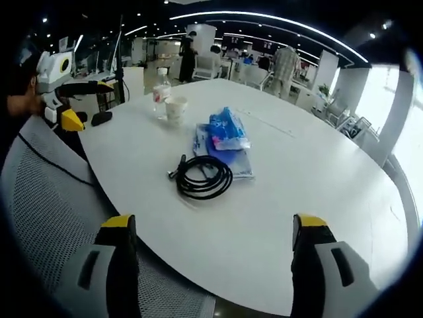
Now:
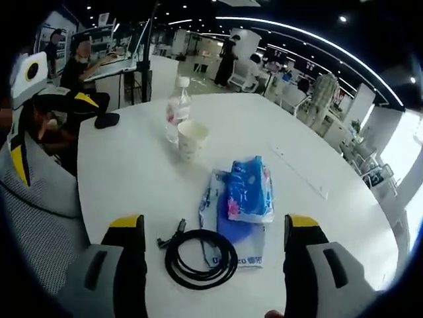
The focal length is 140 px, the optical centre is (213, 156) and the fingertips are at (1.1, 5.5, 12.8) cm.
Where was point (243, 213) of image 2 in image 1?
[225, 140]
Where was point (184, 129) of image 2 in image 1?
[169, 100]
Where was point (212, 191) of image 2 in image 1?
[199, 137]
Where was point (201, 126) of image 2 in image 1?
[181, 97]
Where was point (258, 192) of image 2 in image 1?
[232, 127]
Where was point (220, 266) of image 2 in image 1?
[219, 176]
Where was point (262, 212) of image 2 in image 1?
[238, 137]
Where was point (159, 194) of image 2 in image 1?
[161, 148]
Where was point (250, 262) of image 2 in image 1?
[243, 173]
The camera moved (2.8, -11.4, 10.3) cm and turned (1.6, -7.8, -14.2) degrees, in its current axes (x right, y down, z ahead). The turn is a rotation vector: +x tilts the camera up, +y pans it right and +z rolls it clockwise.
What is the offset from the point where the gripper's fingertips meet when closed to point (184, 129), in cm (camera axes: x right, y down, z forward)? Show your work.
In image 1: (169, 100)
Lens distortion: too large to triangulate
Depth by eye ~ 30.1 cm
Right of the camera ~ -6.6 cm
Down from the camera ~ -5.9 cm
Offset = (right, down, depth) - fingertips = (-6.6, -5.9, 30.1) - (1.1, 5.5, 12.8) = (-7.7, -11.4, 17.3) cm
Would the fingertips close on that exact spot? no
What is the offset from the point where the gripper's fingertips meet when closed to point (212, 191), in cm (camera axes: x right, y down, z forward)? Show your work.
In image 1: (199, 137)
Lens distortion: small
Corrected for the turn = (199, 137) rotated by (-1.6, 7.8, 14.2) degrees = (223, 140)
Disparity in y = 140 - 191 = -51 px
Pixels from centre = 140 - 156 = -16 px
Depth = (focal length * move down - pixels from centre * move ahead) / disparity = (140 * (-11.4) - (-16) * 10.3) / (-51) = (-1596 - (-164.8)) / (-51) = -1431.2 / (-51) = 28.1 cm
Right of the camera ~ -0.2 cm
Down from the camera ~ 7.3 cm
Offset = (right, down, depth) - fingertips = (-0.2, 7.3, 28.1) - (1.1, 5.5, 12.8) = (-1.3, 1.8, 15.3) cm
Would the fingertips close on that exact spot? no
